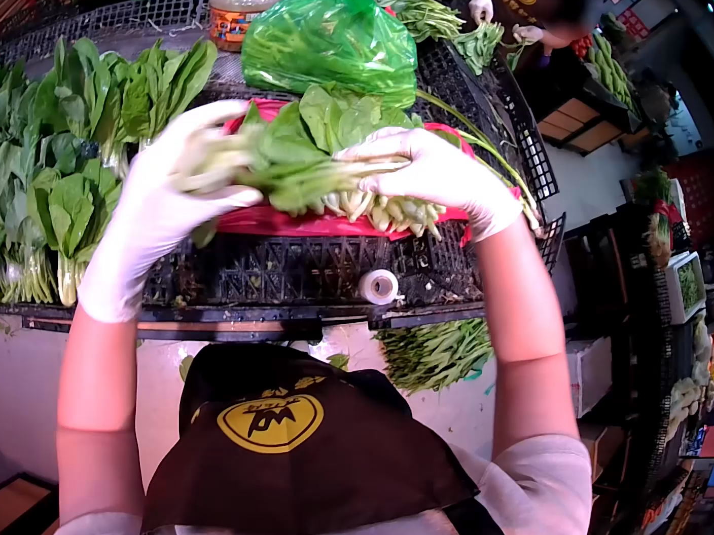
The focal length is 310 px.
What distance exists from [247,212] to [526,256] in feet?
1.28

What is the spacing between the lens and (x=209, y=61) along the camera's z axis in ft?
1.19

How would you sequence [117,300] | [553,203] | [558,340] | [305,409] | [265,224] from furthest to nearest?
[553,203], [265,224], [558,340], [305,409], [117,300]

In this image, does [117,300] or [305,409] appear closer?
[117,300]

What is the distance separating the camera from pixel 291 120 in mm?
526

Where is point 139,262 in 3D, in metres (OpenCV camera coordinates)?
(-0.154, -0.004, 0.184)

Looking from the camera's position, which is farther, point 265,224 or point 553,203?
point 553,203

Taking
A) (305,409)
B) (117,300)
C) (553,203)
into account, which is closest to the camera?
(117,300)

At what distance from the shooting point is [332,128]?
49.9 centimetres

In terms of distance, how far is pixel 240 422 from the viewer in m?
0.22

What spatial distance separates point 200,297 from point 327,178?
0.34m

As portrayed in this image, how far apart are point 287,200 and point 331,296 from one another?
0.30 metres

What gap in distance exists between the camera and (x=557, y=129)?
6.632 ft

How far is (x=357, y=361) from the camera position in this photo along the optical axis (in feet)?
4.41

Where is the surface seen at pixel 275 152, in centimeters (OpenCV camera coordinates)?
(-9.2, -13.3, 33.4)

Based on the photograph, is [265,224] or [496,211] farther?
[265,224]

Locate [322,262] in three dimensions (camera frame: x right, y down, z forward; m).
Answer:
(-0.061, -0.009, 0.545)

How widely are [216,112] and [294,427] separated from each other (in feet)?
0.80

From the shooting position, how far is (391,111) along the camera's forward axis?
1.825 ft

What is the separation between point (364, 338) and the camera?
4.443 feet

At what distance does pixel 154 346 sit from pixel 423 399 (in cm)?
124.1

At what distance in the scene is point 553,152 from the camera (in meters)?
2.25

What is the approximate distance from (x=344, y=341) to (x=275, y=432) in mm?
1130
